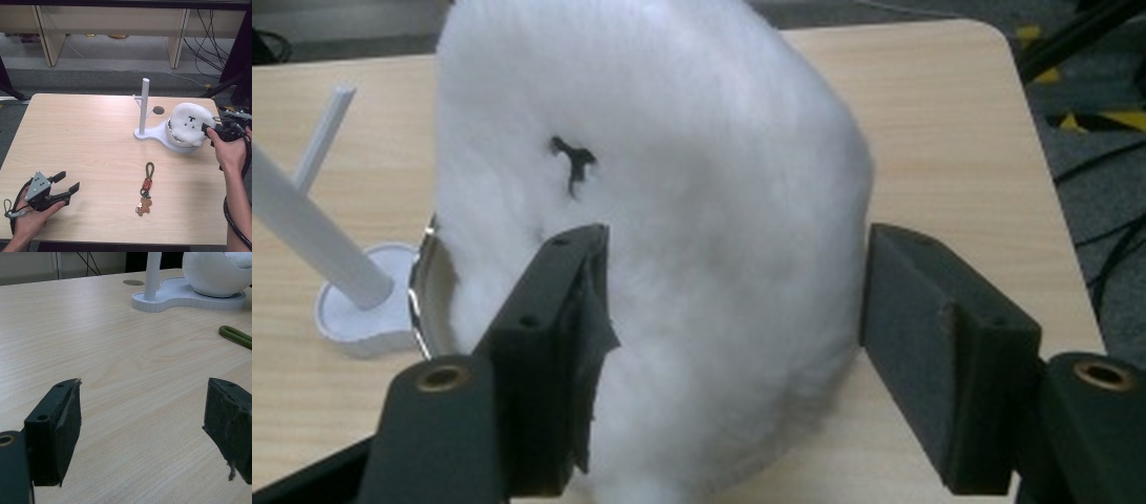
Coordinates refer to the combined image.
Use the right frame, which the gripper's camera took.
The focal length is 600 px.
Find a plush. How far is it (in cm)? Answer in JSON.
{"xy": [652, 215], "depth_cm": 10.4}
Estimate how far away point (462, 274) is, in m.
0.188
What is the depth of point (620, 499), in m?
0.140
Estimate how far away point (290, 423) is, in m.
0.274
